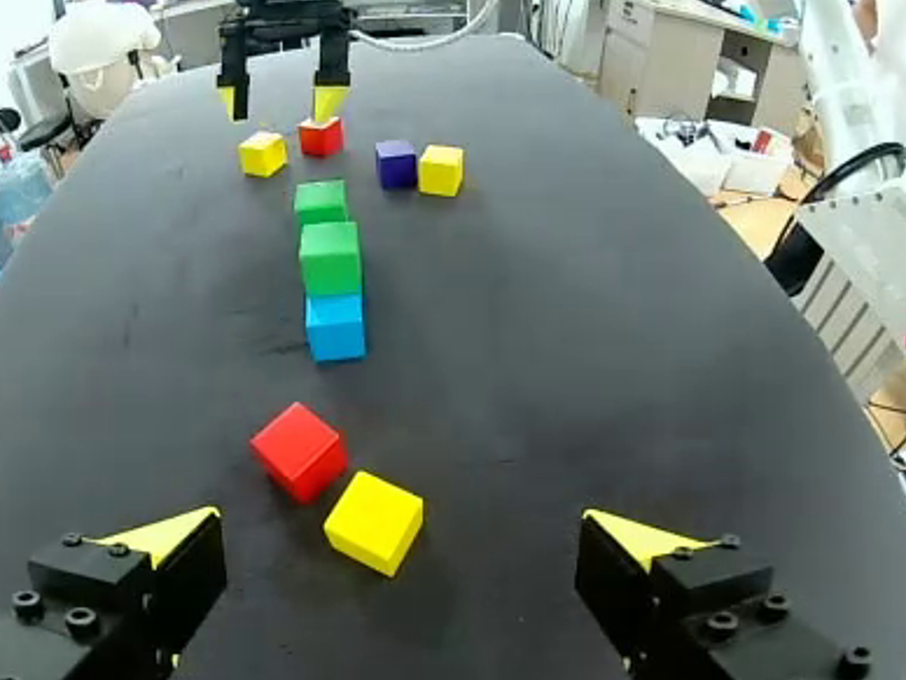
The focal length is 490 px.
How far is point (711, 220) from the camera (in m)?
0.371
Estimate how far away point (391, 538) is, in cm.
18.7
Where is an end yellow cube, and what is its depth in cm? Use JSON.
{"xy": [265, 153], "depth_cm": 40.8}
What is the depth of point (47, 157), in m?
1.800
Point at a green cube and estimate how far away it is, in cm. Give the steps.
Pixel: (332, 244)
Edges: (330, 223), (330, 295)
Apparent size = 295 − 223 = 72 px
Actual size ≈ 4.1 cm
Depth = focal length × actual size / apparent size = 490 × 4.1 / 72 = 27.9 cm
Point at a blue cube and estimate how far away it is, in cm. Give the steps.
Pixel: (332, 316)
Edges: (333, 298), (337, 359)
Apparent size = √((337 − 333)² + (359 − 298)²) = 61 px
Actual size ≈ 3.4 cm
Depth = focal length × actual size / apparent size = 490 × 3.4 / 61 = 27.3 cm
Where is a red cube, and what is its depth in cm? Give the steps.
Pixel: (300, 449)
Edges: (274, 419), (330, 481)
Apparent size = √((330 − 274)² + (481 − 419)²) = 84 px
Actual size ≈ 3.9 cm
Depth = focal length × actual size / apparent size = 490 × 3.9 / 84 = 22.8 cm
